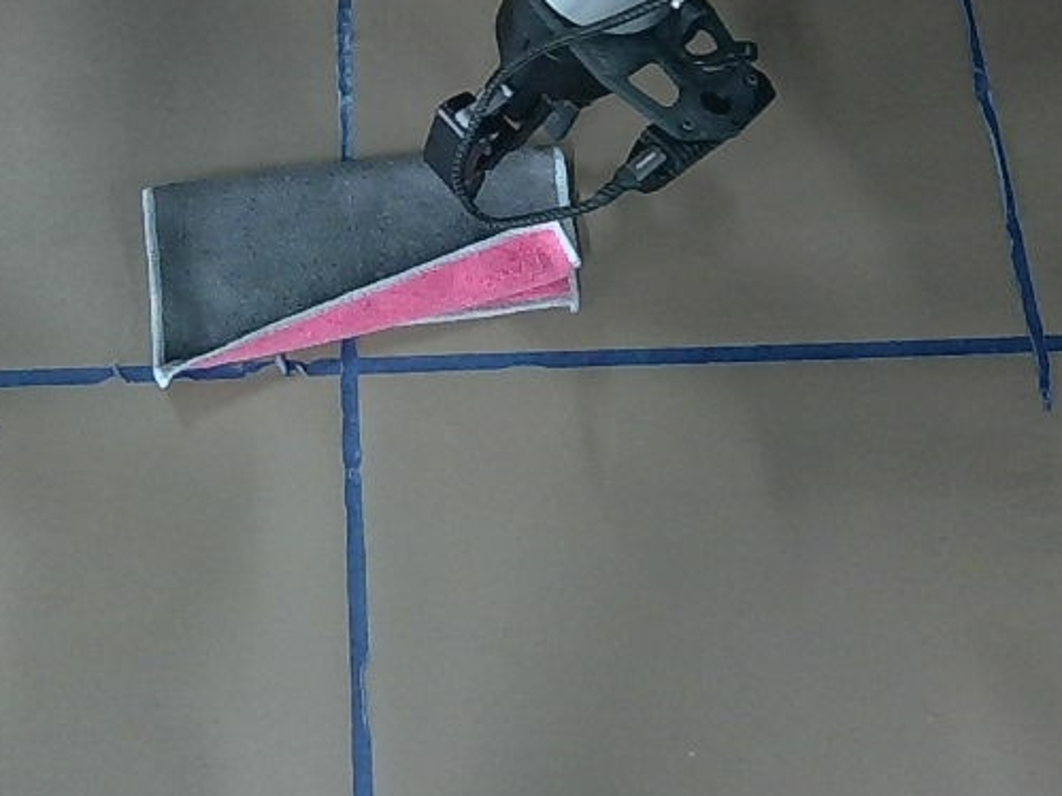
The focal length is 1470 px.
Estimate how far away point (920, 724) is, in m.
0.766
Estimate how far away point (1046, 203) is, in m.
0.894
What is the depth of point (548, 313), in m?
0.849
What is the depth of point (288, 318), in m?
0.822
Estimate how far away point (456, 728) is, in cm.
75.7
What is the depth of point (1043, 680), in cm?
78.1
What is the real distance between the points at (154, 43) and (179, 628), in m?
0.354
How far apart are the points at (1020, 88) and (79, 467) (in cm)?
61.5
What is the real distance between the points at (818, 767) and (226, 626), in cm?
31.4
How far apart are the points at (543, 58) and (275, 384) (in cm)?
25.4
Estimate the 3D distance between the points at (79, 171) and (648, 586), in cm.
40.7
